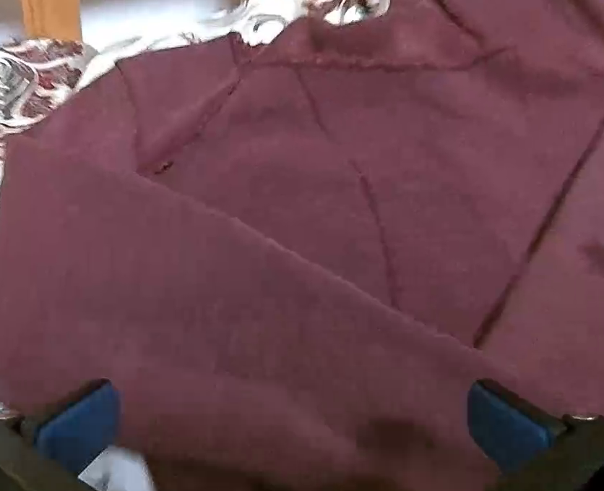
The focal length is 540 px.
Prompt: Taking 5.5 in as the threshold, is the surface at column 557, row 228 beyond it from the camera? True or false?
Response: True.

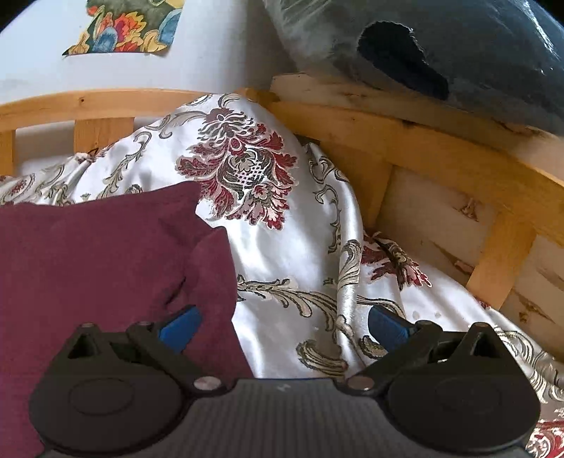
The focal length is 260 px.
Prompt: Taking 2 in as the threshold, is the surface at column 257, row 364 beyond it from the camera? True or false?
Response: True.

